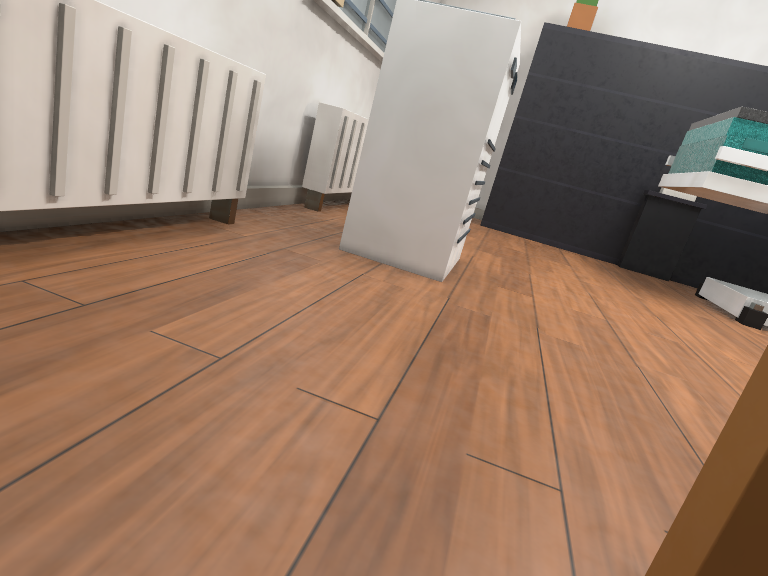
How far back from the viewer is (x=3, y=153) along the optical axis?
2.791 ft

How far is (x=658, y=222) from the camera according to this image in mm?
3357

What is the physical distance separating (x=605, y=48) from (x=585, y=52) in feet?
0.43

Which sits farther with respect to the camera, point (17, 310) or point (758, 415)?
point (17, 310)

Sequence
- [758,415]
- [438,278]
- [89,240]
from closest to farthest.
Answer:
1. [758,415]
2. [89,240]
3. [438,278]

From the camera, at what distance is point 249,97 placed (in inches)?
59.37

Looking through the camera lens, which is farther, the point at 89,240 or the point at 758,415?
the point at 89,240

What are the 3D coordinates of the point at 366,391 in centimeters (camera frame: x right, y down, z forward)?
(-3.0, 17.5, 79.1)

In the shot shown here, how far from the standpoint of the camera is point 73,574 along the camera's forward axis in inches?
15.17

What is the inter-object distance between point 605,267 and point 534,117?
1.24 meters

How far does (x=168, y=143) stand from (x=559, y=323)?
4.198 feet

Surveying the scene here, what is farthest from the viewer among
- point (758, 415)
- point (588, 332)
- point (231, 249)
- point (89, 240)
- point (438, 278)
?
point (438, 278)

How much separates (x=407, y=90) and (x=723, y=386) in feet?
4.28

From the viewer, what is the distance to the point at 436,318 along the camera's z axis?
1.25m

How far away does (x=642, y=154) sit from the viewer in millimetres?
3381

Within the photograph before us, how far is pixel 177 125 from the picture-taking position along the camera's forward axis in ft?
4.08

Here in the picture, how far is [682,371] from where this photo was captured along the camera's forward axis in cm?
136.7

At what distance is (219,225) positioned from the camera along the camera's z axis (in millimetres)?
1617

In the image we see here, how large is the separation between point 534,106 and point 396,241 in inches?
96.31

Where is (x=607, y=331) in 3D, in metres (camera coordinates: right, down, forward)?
(0.759, 0.148, 1.588)

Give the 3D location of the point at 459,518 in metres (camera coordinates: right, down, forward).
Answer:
(0.090, 0.276, 0.560)

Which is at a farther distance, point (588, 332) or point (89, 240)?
point (588, 332)

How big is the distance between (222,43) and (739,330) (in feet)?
8.45
